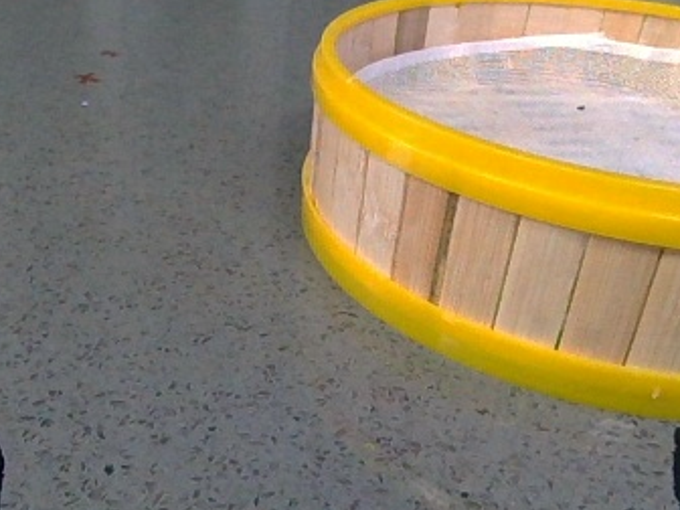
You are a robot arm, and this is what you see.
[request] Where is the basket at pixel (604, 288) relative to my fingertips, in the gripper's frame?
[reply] Right 8.0 cm, down 3.6 cm, forward 10.1 cm.
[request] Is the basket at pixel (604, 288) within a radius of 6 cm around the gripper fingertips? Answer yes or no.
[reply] No.
